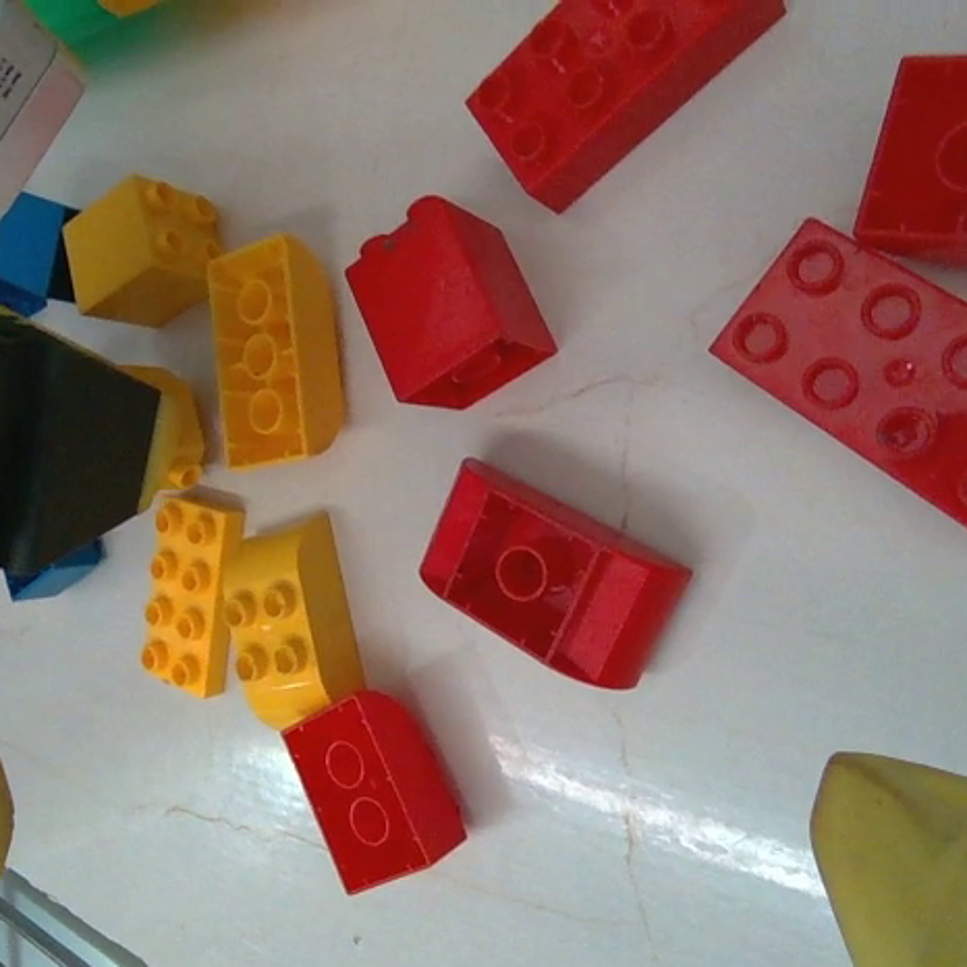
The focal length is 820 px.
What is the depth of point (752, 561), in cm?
18.1
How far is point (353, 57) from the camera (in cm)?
23.9
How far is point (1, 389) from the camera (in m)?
0.179
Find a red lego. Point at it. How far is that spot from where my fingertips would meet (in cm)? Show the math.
Where the fingertips would meet: pixel (412, 789), depth ≈ 9.4 cm
Red lego: pixel (909, 374), depth ≈ 14.7 cm
Ahead = object depth - fingertip depth = 14.7 - 9.4 = 5.3 cm
Right of the fingertips ≈ 9.1 cm
Down from the fingertips ≈ -5.6 cm
Total distance = sqrt(ahead^2 + right^2 + down^2) = sqrt(5.3^2 + 9.1^2 + (-5.6)^2) = 11.9 cm
